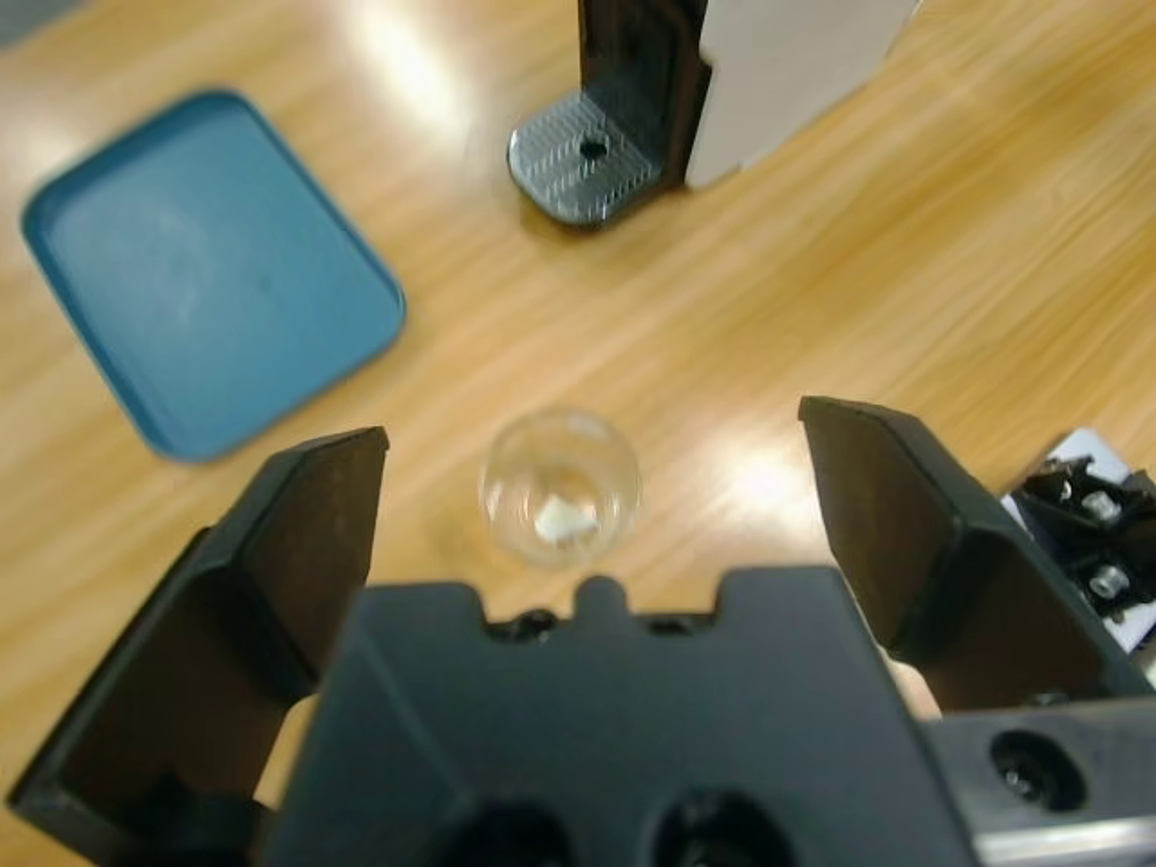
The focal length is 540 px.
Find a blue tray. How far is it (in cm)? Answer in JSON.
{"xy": [219, 289], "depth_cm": 33.1}
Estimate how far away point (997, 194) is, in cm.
37.0
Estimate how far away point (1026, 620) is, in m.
0.068
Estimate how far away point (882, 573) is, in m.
0.089
